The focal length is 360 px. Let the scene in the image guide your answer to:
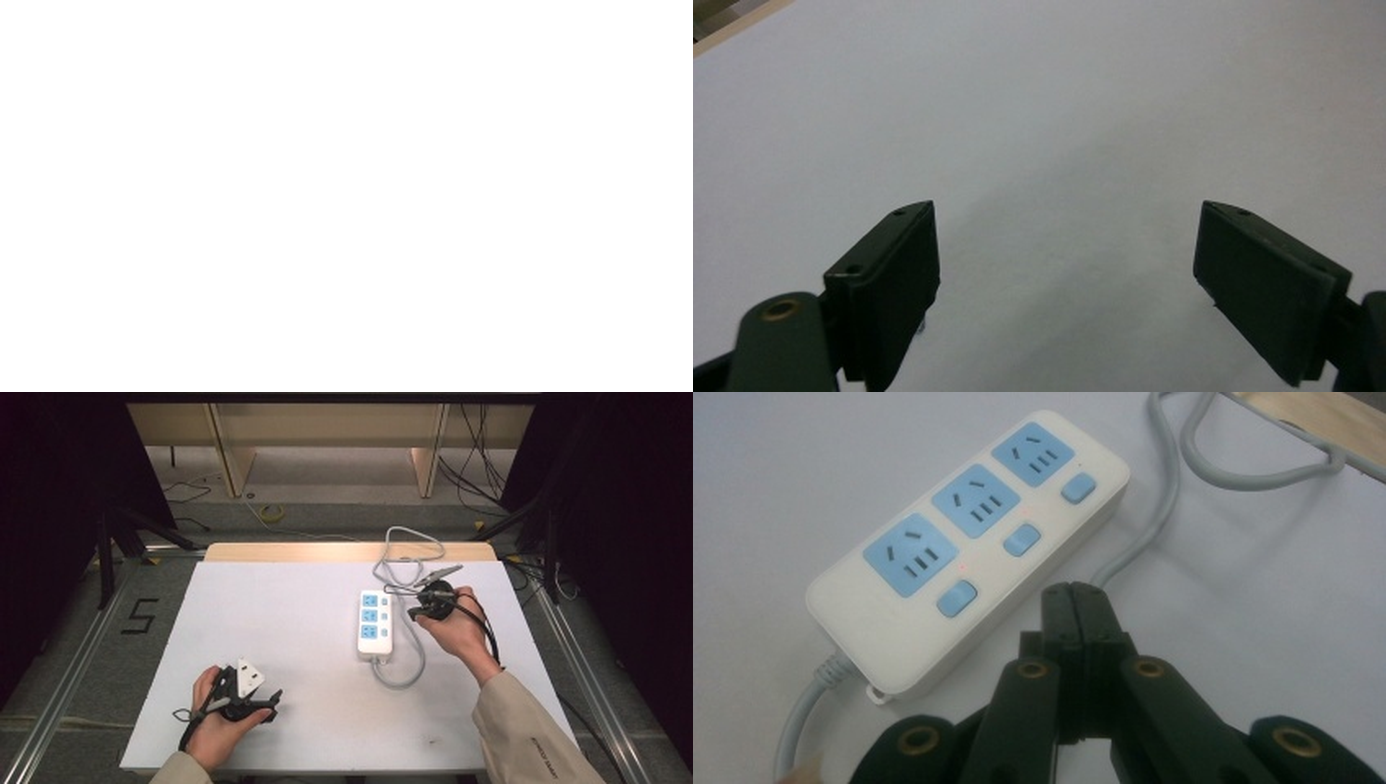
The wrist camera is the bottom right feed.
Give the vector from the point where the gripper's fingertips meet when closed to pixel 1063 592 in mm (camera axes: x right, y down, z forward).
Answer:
(-1, -7, 8)

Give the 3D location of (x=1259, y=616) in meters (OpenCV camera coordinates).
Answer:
(0.123, 0.015, 0.196)

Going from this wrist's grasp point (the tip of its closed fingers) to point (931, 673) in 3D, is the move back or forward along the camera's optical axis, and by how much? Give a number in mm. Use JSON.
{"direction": "forward", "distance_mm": 43}

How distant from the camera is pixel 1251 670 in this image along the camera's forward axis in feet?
0.61

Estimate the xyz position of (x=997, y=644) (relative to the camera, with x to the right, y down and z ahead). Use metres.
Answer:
(-0.021, 0.029, 0.185)

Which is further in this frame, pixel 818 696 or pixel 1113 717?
pixel 818 696

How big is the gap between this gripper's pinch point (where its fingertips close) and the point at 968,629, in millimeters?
61

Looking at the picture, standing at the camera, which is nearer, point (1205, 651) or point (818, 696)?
point (818, 696)

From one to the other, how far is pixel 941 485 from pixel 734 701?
145 millimetres

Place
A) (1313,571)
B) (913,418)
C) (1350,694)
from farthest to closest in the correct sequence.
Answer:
1. (913,418)
2. (1313,571)
3. (1350,694)

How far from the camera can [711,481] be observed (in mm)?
212

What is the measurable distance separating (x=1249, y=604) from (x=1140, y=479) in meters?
0.10

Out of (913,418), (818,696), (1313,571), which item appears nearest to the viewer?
(818,696)

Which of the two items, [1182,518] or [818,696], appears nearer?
[818,696]

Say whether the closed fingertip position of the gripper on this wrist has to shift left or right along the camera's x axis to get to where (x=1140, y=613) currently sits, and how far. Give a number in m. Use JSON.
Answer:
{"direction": "right", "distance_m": 0.047}

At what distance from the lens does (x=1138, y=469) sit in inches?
8.98

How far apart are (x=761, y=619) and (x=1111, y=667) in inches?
7.55

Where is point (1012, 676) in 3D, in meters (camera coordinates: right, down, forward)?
(-0.005, 0.018, 0.071)

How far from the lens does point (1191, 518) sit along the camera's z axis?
0.22 meters

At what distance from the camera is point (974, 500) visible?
181 millimetres

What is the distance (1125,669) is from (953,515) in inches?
5.17

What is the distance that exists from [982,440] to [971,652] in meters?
0.14

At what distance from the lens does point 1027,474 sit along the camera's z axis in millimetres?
188

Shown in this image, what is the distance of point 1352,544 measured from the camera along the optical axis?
0.707 feet

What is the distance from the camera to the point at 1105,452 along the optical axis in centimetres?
19.5

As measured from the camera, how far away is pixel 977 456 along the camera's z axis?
192 millimetres

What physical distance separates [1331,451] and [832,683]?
0.33 m
